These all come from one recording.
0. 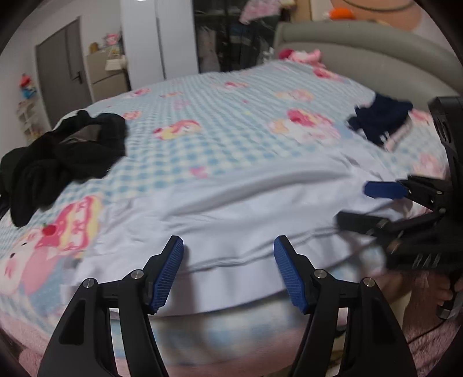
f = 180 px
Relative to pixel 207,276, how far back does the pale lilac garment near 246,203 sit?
0.052 m.
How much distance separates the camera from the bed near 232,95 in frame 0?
0.640 m.
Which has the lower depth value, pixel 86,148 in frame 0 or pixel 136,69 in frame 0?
Pixel 86,148 in frame 0.
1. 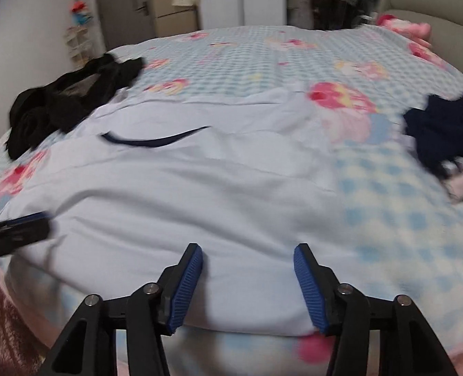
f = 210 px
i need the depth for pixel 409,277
0.091 m.
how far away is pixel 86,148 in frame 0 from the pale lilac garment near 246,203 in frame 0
0.324 m.
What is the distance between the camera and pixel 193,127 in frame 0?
0.391 m.
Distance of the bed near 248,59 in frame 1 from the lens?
0.502 m.
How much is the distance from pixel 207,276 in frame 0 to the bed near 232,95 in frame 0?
0.689 m.
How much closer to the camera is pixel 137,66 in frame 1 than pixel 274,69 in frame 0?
0.325 m.
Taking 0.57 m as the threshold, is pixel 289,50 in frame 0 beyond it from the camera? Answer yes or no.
Yes.
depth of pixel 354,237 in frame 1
0.120 m.
